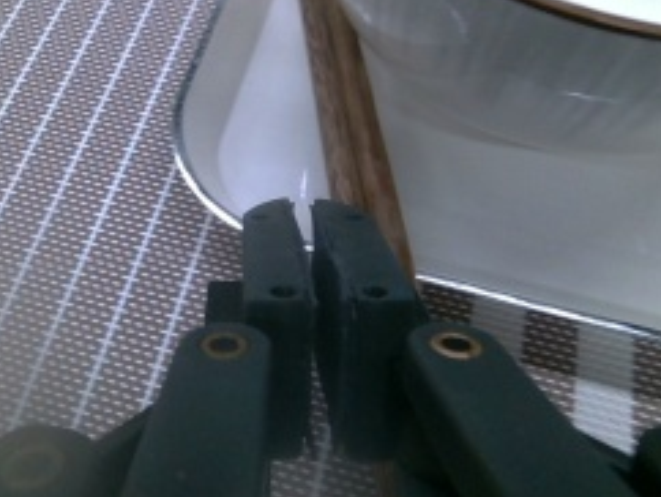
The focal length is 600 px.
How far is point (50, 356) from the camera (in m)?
0.130
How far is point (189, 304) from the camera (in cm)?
13.3
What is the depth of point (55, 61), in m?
0.165
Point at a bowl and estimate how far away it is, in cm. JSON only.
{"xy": [585, 17], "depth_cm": 7.8}
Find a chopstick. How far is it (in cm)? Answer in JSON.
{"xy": [361, 184], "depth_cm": 11.6}
